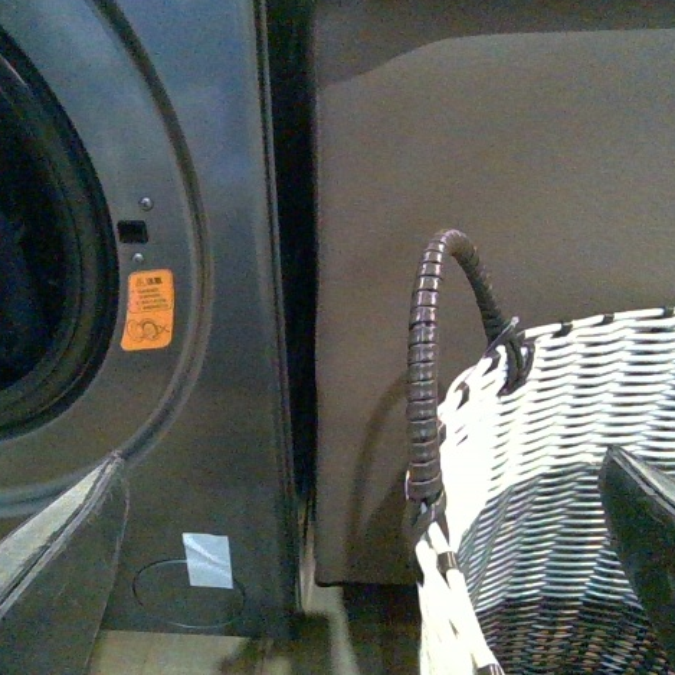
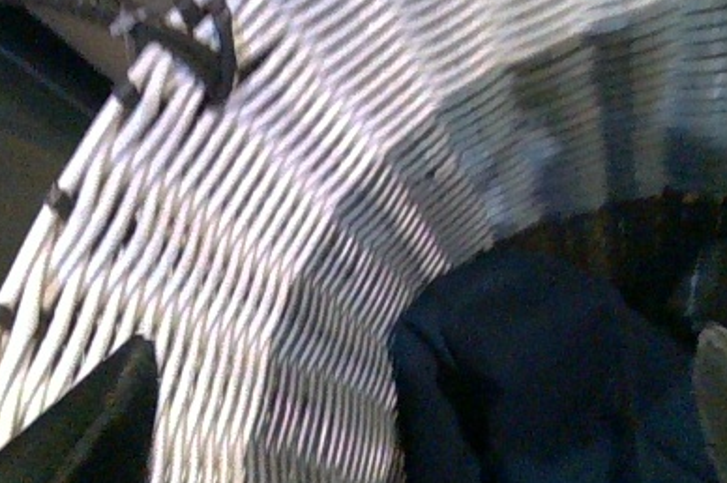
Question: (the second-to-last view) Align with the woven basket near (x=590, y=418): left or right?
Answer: Right.

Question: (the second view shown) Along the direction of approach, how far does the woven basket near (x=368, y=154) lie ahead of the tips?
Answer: I'd say 19.4 cm.

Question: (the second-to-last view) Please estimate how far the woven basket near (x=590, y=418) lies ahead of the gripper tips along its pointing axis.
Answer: I'd say 21.9 cm.

